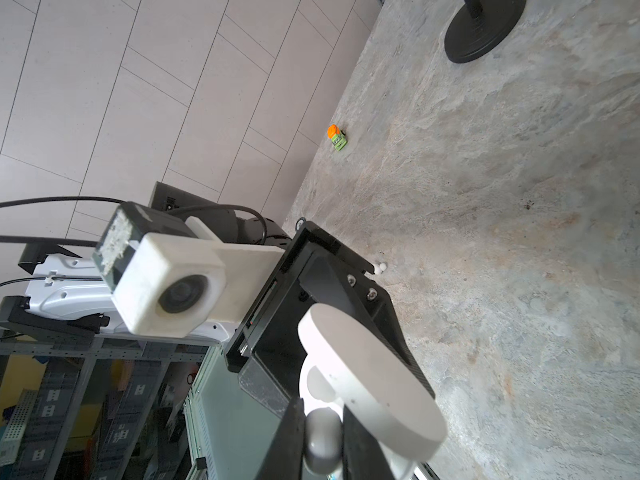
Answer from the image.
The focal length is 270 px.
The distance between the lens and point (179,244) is 107 millimetres.
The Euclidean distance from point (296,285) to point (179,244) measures 65 millimetres.
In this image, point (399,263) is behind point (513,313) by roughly 136 millimetres.
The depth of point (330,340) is 85 millimetres.
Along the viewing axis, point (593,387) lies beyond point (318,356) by 163 millimetres.
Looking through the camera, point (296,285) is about 150 millimetres away.
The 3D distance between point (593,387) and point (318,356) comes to 322 millimetres.
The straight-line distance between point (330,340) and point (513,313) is 321 millimetres.
